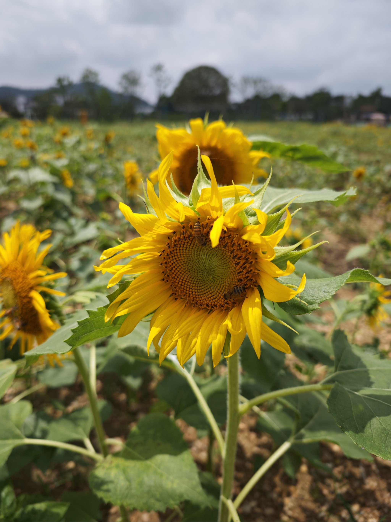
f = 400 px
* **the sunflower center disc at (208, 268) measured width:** 2 in
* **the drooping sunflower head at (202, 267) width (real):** 5 in
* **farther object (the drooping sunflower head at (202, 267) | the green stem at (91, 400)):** the green stem
